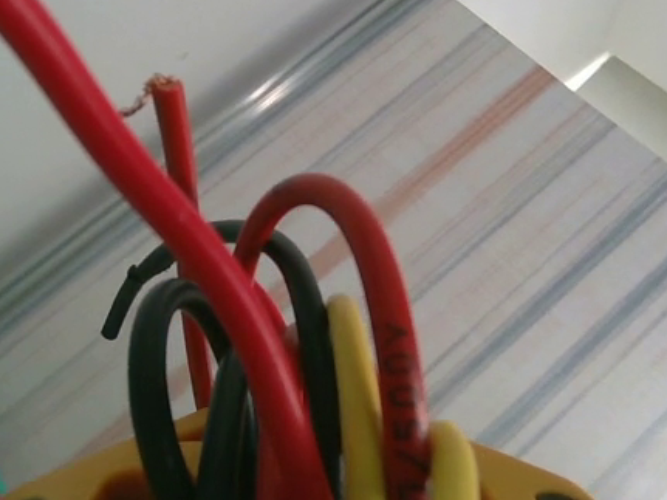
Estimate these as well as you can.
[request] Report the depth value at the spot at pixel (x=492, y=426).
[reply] Close to 30 in.
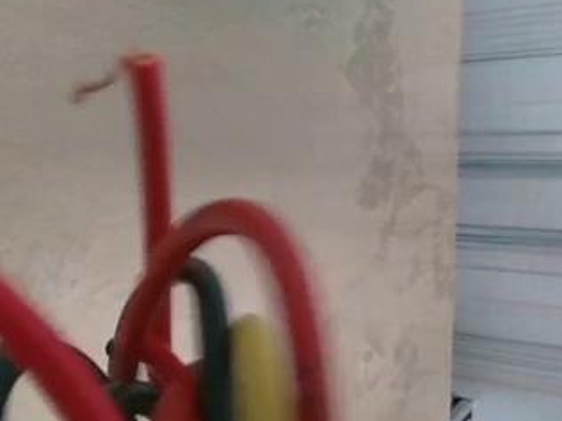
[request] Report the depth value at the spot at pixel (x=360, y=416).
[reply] Close to 20 in.
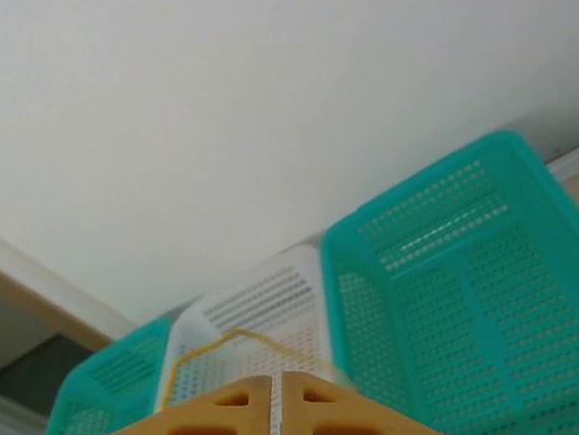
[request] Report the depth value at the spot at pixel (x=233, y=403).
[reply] Close to 3 in.
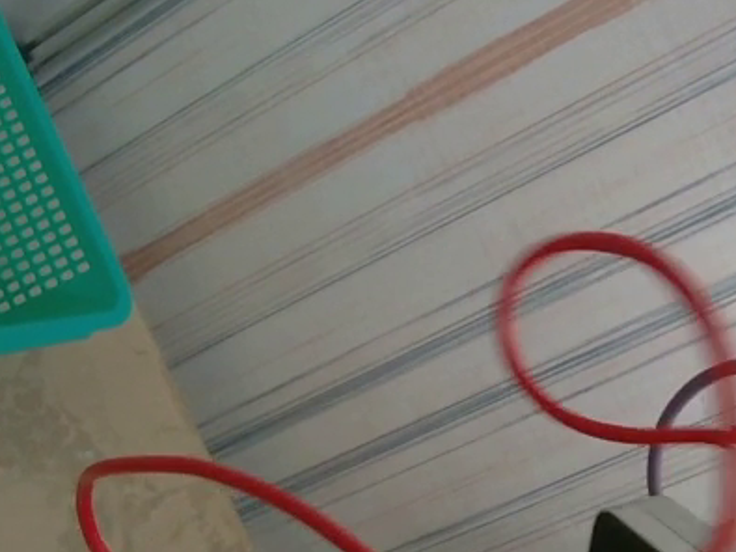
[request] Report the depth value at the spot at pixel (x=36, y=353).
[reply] Close to 24 in.
